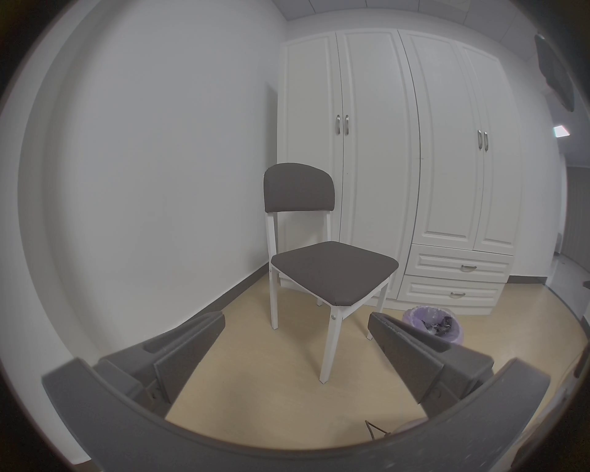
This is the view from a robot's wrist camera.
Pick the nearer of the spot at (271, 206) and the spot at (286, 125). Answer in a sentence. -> Pretty sure it's the spot at (271, 206).
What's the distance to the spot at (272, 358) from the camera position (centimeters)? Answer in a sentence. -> The camera is 59.5 cm from the spot at (272, 358).
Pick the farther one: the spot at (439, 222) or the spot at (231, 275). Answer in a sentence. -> The spot at (231, 275), it's more distant.
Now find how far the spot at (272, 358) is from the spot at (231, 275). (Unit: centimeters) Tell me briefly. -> 56.5 cm
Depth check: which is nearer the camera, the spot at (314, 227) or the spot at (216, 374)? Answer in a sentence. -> The spot at (216, 374) is closer to the camera.
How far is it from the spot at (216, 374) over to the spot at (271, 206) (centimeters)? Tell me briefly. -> Roughly 72.7 cm.
